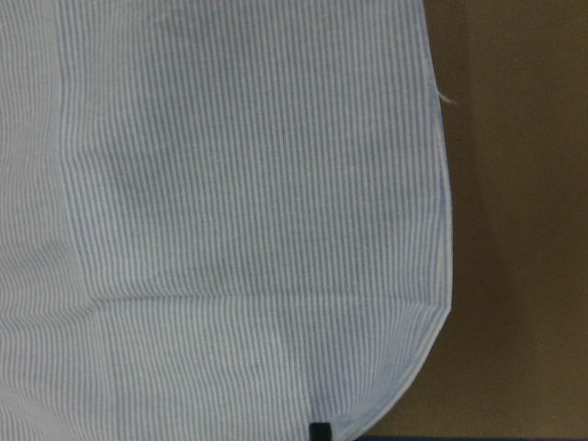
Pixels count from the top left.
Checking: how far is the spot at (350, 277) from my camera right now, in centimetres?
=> Around 17.6cm.
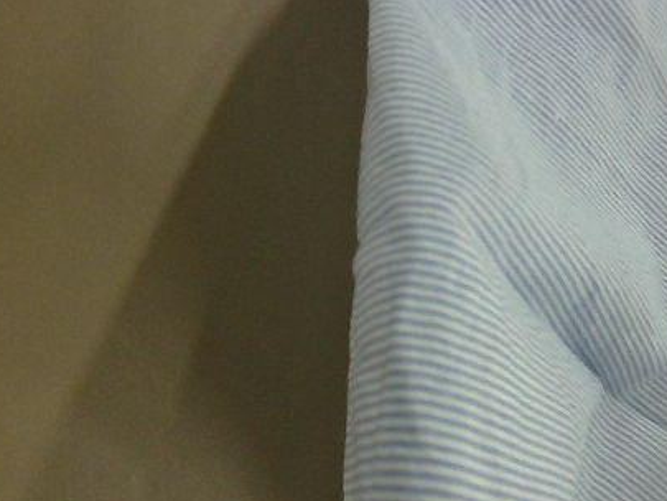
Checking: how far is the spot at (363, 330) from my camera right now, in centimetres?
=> Around 15.8cm.
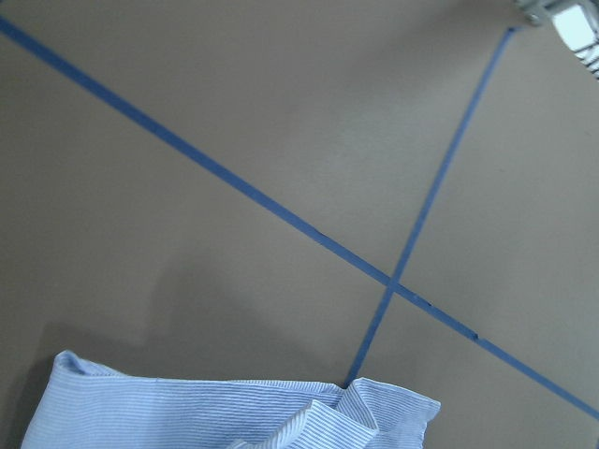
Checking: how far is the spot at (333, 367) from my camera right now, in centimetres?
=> Around 40.0cm.
